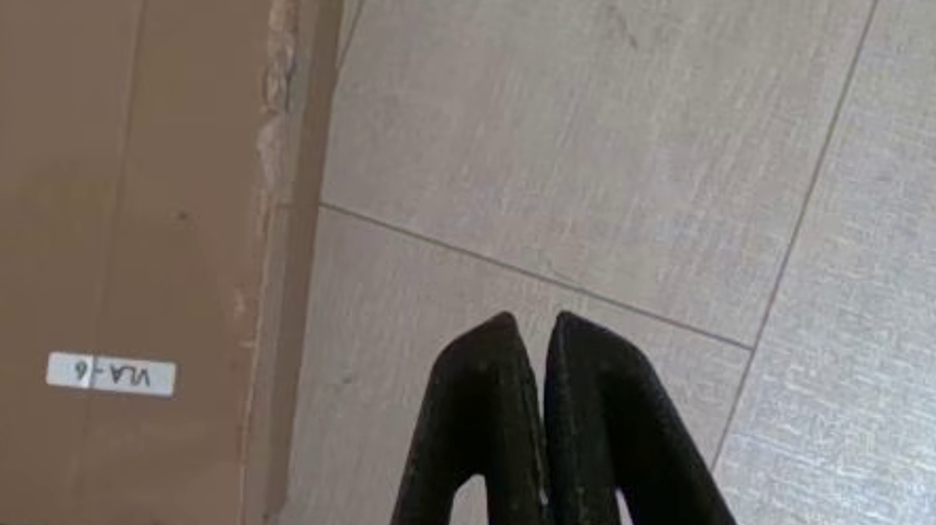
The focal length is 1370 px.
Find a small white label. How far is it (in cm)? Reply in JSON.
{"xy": [76, 372], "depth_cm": 45.4}
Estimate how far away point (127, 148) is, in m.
0.46
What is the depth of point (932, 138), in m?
0.63
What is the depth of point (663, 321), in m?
0.64
